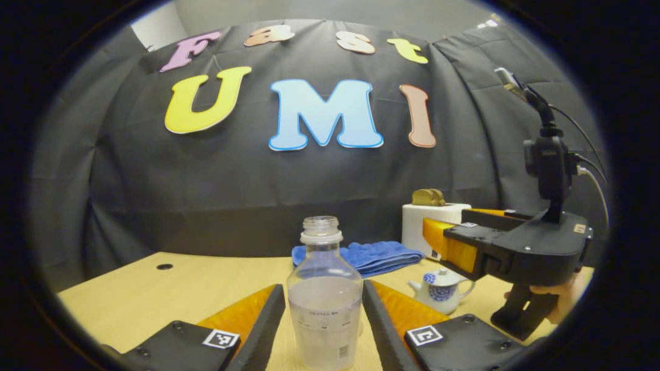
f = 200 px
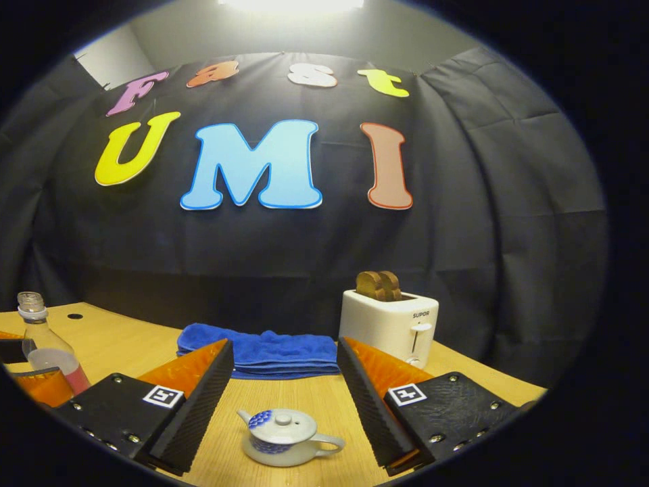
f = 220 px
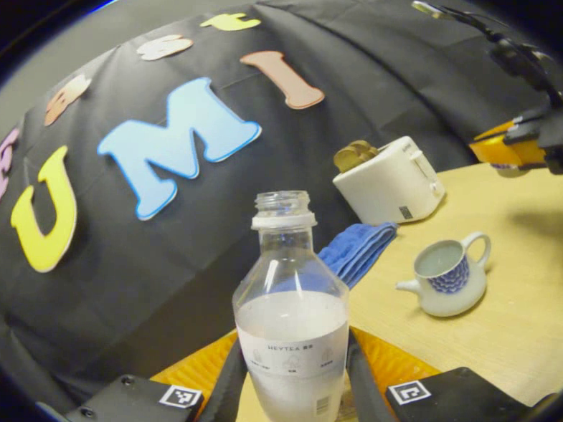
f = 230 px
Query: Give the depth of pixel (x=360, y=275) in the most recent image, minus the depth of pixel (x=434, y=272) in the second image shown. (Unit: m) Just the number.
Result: -0.198
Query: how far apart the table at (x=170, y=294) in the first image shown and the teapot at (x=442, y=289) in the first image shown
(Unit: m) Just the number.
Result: 0.525
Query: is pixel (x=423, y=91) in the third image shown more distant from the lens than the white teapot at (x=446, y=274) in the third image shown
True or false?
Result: true
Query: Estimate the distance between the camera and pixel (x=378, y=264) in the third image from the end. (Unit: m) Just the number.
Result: 0.439
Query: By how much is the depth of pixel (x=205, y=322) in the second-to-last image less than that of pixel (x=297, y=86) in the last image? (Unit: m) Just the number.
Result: 0.105
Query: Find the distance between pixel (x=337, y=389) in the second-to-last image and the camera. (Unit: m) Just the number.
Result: 0.285
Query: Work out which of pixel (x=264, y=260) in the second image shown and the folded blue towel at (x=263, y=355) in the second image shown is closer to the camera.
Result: folded blue towel at (x=263, y=355) in the second image shown
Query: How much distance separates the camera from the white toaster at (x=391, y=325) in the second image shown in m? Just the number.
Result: 0.303
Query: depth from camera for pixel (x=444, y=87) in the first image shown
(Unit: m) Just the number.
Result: 0.712
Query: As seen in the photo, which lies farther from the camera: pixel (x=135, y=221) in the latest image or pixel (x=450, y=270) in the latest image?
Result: pixel (x=135, y=221) in the latest image
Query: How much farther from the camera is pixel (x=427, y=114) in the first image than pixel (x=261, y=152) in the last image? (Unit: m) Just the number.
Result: 0.149
